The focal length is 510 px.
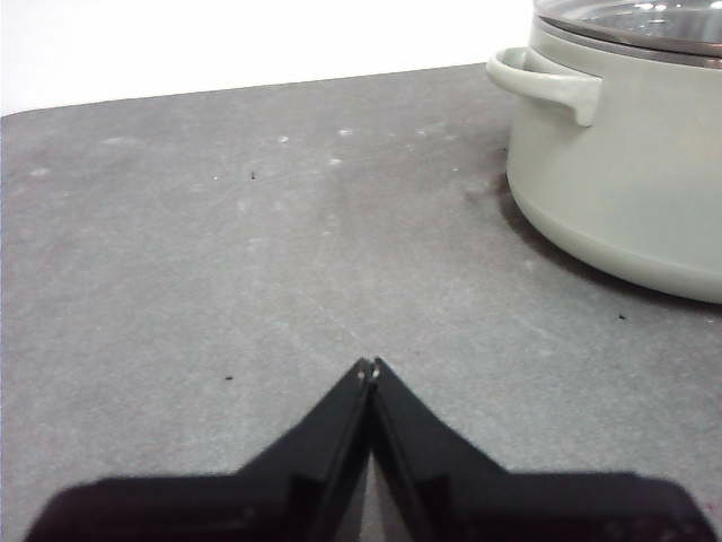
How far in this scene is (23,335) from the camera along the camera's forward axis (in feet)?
0.990

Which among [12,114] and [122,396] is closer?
[122,396]

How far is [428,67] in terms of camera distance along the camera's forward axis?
2.361ft

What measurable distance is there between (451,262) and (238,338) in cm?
14.4

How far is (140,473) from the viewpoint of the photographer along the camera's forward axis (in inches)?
8.88

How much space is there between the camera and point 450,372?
26.3cm

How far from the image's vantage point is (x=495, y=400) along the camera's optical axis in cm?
24.8

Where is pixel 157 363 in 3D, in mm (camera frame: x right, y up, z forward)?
(-115, -49, 278)

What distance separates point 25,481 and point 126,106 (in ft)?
1.724

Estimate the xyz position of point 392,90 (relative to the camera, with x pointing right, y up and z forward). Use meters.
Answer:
(0.028, 0.225, 0.638)

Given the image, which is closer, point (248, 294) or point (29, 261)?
point (248, 294)

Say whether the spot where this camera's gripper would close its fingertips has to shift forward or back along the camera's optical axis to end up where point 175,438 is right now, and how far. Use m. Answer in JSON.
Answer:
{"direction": "forward", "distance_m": 0.107}

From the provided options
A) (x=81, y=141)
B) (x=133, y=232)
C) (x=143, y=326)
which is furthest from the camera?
(x=81, y=141)

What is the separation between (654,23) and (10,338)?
467 mm

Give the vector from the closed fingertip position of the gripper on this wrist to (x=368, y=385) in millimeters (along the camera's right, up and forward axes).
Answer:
(0, 2, -21)

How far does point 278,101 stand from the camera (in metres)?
0.627

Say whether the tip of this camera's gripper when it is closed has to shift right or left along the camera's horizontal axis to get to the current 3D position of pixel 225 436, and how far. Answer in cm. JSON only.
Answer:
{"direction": "left", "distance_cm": 6.7}

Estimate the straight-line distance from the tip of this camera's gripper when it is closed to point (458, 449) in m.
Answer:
0.050

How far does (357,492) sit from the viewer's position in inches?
4.12

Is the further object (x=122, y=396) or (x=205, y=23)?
(x=205, y=23)

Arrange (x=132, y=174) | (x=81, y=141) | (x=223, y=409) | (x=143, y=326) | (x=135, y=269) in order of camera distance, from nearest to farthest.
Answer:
(x=223, y=409)
(x=143, y=326)
(x=135, y=269)
(x=132, y=174)
(x=81, y=141)

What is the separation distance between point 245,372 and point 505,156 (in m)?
0.313

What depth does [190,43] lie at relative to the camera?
0.646 metres

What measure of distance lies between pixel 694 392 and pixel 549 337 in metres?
0.070

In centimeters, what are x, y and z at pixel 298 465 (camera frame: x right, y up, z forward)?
(-1.1, -3.0, 8.0)

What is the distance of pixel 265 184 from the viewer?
445mm
